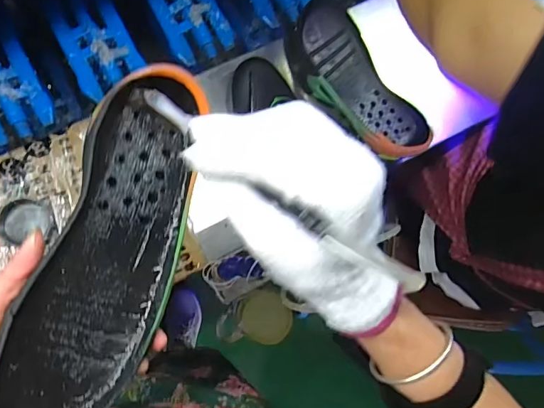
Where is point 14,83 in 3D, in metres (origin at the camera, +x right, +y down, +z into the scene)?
(-0.348, -0.163, 0.561)

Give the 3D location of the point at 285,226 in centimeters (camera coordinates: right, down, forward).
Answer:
(0.7, 1.2, 23.8)

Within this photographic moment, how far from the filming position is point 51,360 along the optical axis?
0.874 ft

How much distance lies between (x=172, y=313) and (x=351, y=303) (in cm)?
97.6

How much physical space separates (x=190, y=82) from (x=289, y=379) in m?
1.091

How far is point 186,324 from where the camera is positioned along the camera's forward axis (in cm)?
115.9

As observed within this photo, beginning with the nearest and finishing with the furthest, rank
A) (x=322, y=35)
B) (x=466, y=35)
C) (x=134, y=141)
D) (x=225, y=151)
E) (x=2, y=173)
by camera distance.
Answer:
(x=225, y=151)
(x=134, y=141)
(x=466, y=35)
(x=2, y=173)
(x=322, y=35)

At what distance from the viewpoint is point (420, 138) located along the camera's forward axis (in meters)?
0.622

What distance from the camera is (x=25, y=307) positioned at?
257 mm

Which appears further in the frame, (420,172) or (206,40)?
(420,172)

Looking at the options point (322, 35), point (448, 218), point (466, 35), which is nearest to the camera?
point (466, 35)

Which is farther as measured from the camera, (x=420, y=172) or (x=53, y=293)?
(x=420, y=172)

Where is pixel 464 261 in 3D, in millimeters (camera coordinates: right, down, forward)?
(295, 90, 696)

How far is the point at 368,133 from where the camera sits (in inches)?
24.23

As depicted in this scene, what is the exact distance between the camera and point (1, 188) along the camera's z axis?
19.94 inches

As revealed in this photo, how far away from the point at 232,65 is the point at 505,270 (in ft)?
1.524

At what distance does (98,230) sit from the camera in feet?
0.916

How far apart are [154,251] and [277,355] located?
39.78 inches

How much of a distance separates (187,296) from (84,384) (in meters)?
0.939

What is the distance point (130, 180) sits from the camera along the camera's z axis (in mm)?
291

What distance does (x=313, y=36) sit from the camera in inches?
24.24

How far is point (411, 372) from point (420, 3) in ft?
1.123

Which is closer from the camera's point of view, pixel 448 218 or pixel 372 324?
pixel 372 324
